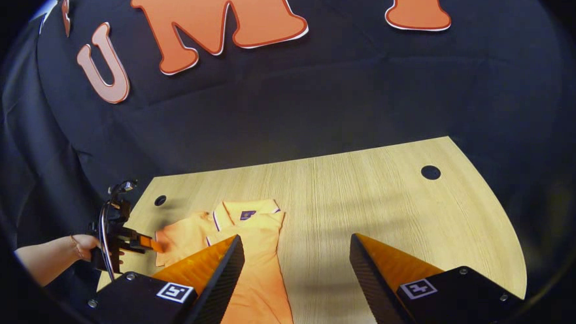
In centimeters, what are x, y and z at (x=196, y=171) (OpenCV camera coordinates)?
(-34.4, 4.3, 73.8)

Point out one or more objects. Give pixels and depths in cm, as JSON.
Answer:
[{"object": "shirt", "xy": [257, 304], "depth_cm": 31.4}]

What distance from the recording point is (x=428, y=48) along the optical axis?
0.317 meters

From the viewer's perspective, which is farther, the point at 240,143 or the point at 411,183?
the point at 240,143

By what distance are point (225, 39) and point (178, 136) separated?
1.273 ft

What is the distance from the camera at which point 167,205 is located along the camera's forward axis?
0.621 m

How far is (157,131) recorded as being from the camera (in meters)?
0.599

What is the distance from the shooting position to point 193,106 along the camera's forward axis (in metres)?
0.514

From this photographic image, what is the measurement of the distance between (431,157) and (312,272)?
459mm

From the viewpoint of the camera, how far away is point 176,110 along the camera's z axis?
1.732 ft

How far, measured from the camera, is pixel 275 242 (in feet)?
1.401

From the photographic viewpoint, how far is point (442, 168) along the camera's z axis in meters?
0.447

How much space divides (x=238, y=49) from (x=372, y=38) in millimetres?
285

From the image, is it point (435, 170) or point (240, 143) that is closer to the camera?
point (435, 170)

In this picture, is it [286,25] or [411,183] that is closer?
[286,25]

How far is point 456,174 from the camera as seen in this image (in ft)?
1.355

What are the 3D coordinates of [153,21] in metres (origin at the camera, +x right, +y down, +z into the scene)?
(-0.327, -0.376, 0.312)

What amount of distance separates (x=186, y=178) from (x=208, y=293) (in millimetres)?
737
